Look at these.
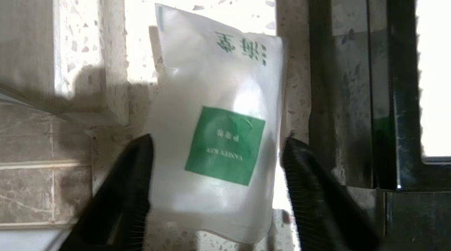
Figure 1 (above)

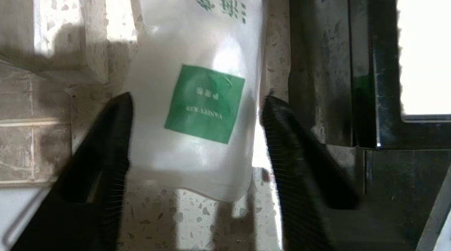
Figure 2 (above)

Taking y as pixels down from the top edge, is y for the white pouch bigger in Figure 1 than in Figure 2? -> Yes.
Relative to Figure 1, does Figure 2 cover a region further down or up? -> Down.
